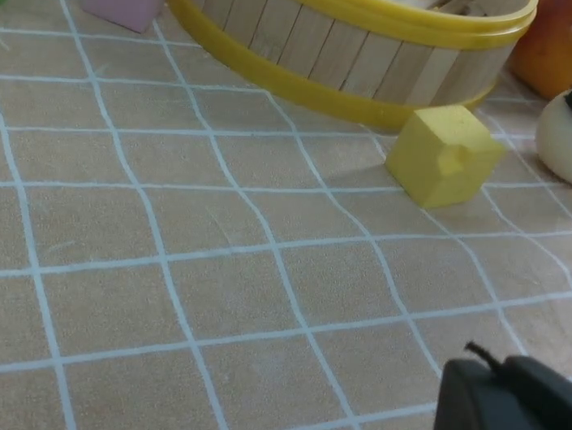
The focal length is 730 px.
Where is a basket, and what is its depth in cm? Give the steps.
Location: (393, 46)
Endpoints: (184, 28), (526, 28)
Span in the image = 526 - 184 = 342 px
Physical span ≈ 18.2 cm
Distance = focal length × physical span / span in the image = 730 × 18.2 / 342 = 38.8 cm
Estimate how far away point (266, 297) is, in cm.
28.3
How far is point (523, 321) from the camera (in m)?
0.316
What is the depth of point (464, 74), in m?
0.382
